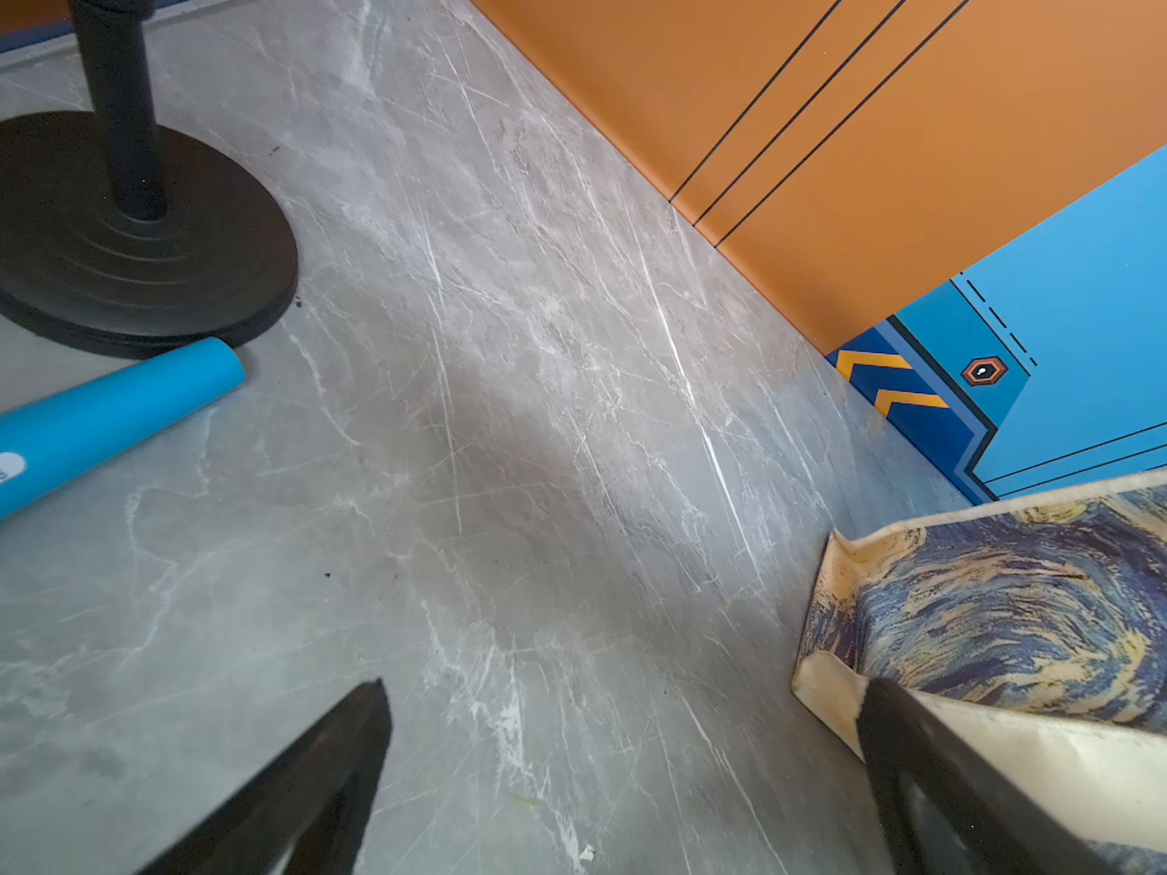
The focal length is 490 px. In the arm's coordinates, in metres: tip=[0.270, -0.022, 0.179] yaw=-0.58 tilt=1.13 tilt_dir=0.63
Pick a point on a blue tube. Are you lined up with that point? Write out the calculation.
Blue tube: pixel (89, 432)
Spot straight below the gripper: (396, 727)
Gap right in the picture ≈ -0.129 m
Gap up in the picture ≈ 0.083 m
Picture right, in the arm's axes = (cos(yaw), sin(yaw)) = (cos(-0.58), sin(-0.58)) = (0.836, -0.548)
Picture up, in the arm's axes = (-sin(yaw), cos(yaw)) = (0.548, 0.836)
Move = gap right × picture right + gap up × picture up = -0.129 × (0.836, -0.548) + 0.083 × (0.548, 0.836) = (-0.062, 0.140) m
Goal = tip + move = (0.270, -0.022) + (-0.062, 0.140) = (0.208, 0.118) m
Length of the move = √((-0.062)² + 0.140²) = 0.153 m
Lined up (within 0.02 m)? 0.153 ≥ 0.02, so no
